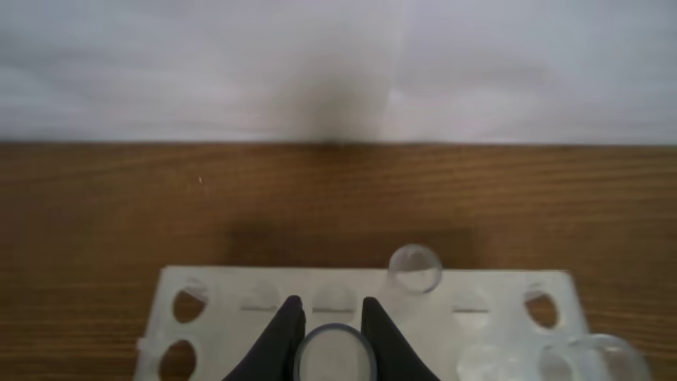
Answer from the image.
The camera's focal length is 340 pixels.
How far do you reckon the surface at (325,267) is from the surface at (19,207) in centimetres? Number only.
25
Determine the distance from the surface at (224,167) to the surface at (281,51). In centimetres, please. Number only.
11
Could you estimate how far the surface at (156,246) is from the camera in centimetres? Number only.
25
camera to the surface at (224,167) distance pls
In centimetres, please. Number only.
29
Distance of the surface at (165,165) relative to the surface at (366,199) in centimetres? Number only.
17
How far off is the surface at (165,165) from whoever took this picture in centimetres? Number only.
29
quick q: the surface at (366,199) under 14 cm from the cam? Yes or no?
No
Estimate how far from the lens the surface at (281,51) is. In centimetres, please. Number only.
22
